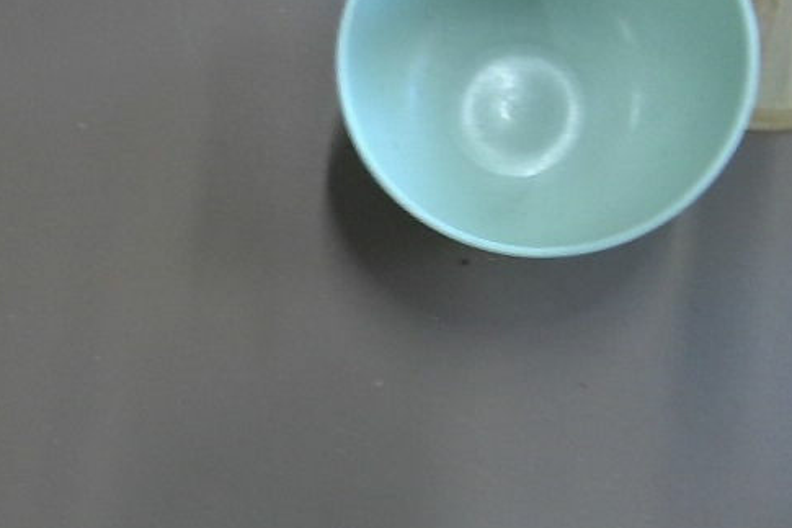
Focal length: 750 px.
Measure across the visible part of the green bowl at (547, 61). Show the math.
Physical size: about 13.5 cm
Opposite edges: (337, 71), (756, 71)
Apparent size = 756 - 337 = 419 px
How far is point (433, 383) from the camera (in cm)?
29.4
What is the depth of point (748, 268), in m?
0.288
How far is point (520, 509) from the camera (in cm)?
28.5
